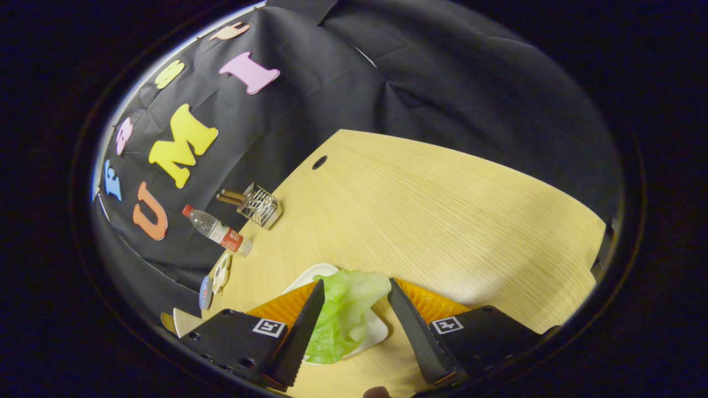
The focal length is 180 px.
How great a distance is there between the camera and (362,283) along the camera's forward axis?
13.1cm

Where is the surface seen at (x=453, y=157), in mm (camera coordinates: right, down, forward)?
(122, -65, 202)

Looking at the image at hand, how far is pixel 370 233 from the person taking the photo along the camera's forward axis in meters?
0.206

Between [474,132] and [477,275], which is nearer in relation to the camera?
[477,275]

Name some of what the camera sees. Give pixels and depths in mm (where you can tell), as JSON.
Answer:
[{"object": "white tray", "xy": [379, 330], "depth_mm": 106}, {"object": "water bottle", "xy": [217, 229]}, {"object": "wooden table", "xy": [431, 210], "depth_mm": 175}, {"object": "wire rack", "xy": [259, 205]}, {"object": "orange plate", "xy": [437, 303], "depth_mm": 87}, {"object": "greens", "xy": [345, 312], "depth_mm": 114}]

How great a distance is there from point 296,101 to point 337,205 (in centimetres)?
63.0

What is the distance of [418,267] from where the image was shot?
14.1 cm

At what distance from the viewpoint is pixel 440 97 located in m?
0.521

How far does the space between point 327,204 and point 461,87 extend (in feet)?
2.040

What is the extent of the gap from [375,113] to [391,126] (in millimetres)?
116

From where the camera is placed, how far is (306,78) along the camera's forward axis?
55.9 centimetres

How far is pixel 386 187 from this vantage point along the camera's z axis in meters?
0.246

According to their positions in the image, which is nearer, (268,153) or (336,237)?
(336,237)

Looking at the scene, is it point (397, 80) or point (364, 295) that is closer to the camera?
point (364, 295)

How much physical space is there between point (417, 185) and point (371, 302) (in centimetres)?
16.0

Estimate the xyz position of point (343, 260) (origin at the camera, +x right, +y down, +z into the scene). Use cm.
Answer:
(-1.9, 8.1, 20.2)

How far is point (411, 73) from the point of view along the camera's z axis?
1.627 feet

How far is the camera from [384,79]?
62.2 centimetres
